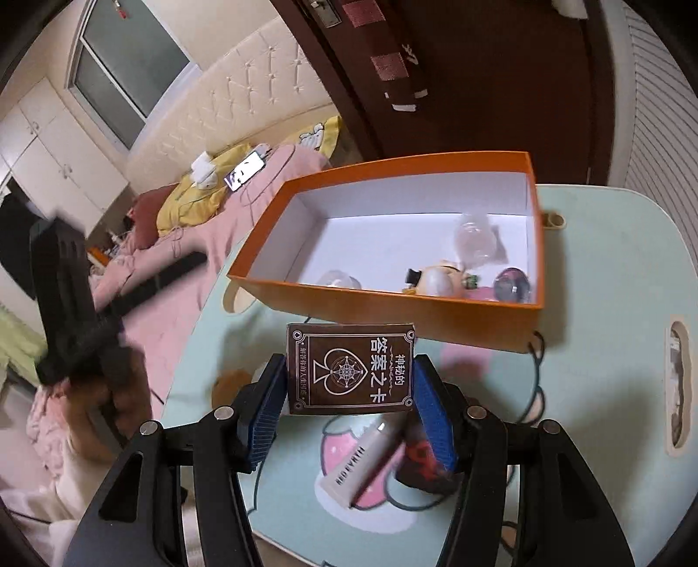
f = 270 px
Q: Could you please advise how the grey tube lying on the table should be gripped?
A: Gently, without squeezing it hard.
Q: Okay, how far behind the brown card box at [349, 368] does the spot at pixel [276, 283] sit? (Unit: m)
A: 0.084
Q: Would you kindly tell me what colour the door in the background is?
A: Dark reddish brown.
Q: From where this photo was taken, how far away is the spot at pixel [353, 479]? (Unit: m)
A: 0.142
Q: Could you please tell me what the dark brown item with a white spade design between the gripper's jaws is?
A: It is a small card box with Chinese writing on it.
